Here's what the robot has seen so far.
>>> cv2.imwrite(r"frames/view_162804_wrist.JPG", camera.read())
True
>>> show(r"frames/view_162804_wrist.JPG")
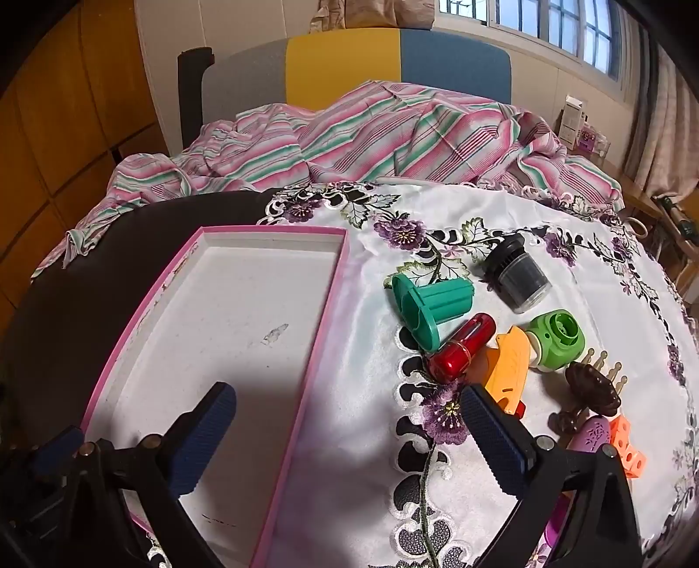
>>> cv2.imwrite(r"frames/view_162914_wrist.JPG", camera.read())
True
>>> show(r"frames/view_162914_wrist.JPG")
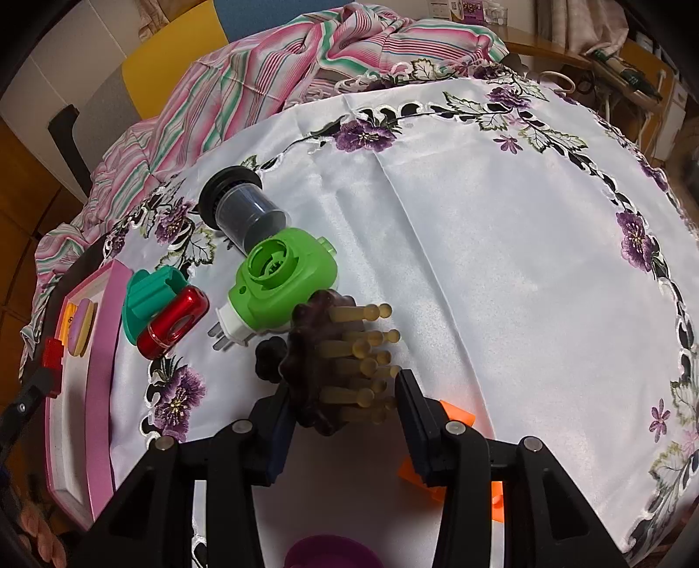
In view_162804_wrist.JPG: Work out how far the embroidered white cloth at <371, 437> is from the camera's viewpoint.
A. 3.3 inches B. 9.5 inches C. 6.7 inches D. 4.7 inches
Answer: C
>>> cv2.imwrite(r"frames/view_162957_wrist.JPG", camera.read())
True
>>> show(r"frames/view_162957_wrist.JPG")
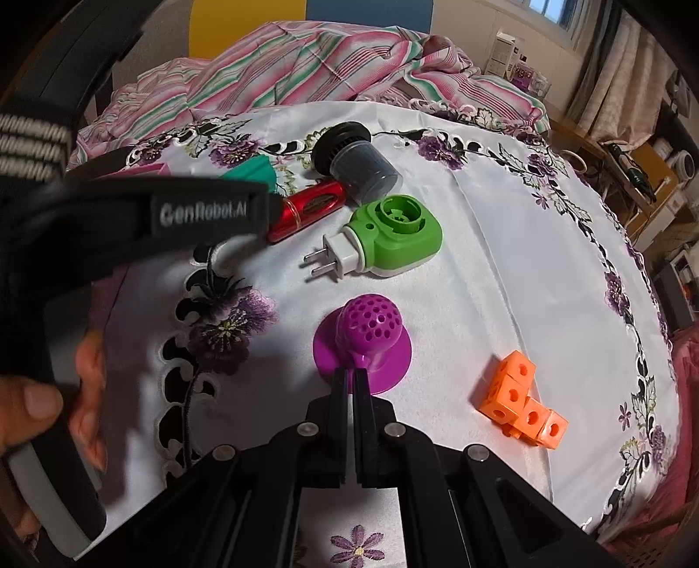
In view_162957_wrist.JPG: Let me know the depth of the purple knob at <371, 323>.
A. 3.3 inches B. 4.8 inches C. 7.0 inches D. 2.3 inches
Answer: B
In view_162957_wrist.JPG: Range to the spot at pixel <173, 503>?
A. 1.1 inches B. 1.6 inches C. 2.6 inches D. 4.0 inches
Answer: B
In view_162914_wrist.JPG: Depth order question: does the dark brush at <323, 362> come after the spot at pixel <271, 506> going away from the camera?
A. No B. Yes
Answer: A
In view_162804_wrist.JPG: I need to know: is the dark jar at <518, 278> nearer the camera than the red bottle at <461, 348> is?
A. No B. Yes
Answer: A
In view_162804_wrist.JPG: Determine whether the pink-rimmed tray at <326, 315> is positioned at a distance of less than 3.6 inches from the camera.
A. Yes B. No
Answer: B
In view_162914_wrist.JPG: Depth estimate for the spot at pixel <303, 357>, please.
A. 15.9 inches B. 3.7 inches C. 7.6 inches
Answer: B
